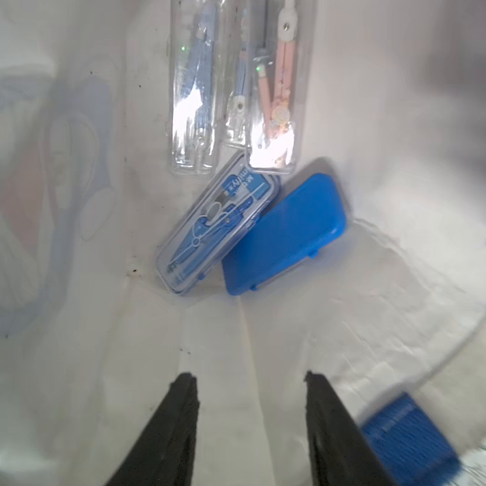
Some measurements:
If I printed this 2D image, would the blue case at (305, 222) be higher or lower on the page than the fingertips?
Higher

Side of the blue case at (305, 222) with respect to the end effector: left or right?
right

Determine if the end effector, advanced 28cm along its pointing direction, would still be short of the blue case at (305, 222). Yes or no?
No

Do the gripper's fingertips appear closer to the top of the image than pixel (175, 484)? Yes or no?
Yes

